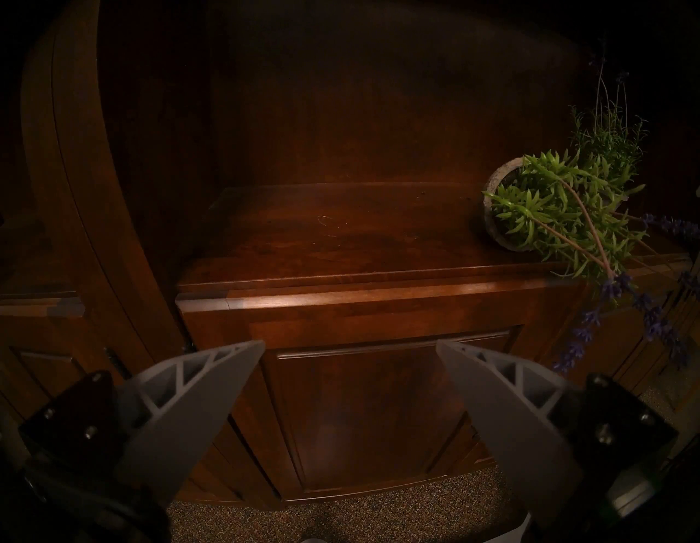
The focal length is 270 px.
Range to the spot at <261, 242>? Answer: Around 28.1 cm.
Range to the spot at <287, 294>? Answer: Around 22.5 cm.
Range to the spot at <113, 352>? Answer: Around 21.9 cm.
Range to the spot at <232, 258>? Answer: Around 25.4 cm.
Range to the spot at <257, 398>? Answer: Around 29.1 cm.
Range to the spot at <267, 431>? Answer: Around 33.8 cm.
